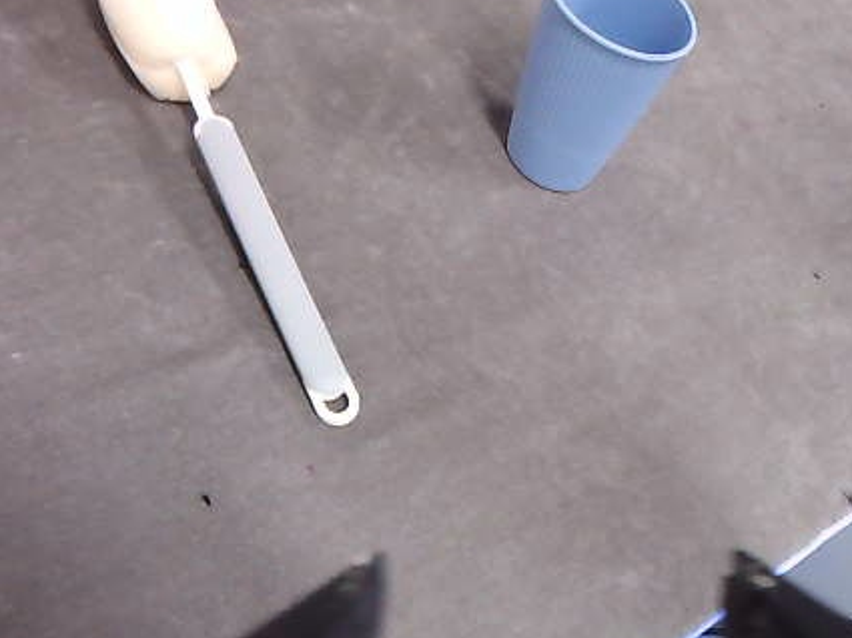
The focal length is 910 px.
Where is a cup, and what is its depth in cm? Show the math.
Location: (602, 87)
Edge pixels: (528, 57), (658, 90)
Span in the image = √((658 - 528)² + (90 - 57)²) = 134 px
Real span ≈ 7.1 cm
Distance from the camera = focal length × real span / span in the image = 910 × 7.1 / 134 = 48.2 cm
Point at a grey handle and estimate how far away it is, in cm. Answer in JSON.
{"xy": [333, 398], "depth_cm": 39.9}
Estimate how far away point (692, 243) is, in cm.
55.5
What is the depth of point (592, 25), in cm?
51.4
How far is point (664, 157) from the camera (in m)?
0.592
